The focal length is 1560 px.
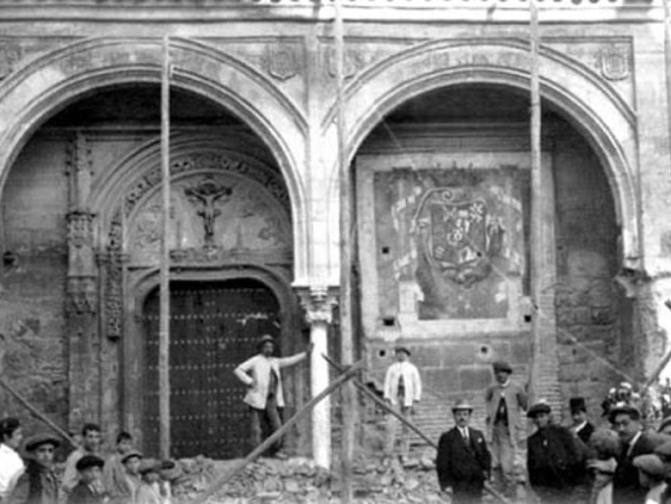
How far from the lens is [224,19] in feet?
50.5

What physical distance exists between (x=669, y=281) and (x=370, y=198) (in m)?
3.40

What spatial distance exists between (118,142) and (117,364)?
7.78 ft

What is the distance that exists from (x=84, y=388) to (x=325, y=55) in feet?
14.1

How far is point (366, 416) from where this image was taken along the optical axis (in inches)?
654

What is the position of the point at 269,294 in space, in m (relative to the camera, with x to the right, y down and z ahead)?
(-0.71, 0.46, 16.91)

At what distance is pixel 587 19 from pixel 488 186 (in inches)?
90.2

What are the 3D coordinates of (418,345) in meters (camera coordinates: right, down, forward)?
(0.89, 1.00, 16.78)

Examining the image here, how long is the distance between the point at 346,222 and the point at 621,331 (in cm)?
432

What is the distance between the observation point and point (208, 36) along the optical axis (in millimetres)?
15382

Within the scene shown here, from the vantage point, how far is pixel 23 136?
1511 centimetres

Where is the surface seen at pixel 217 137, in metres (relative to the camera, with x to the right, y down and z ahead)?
(-1.28, -1.23, 16.87)

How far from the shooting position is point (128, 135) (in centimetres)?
1670

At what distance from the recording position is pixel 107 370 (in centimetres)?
1641

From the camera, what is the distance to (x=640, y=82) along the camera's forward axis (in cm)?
1565

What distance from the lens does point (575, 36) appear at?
51.5 feet

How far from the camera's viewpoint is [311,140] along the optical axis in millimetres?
15280

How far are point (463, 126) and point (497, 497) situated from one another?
566 centimetres
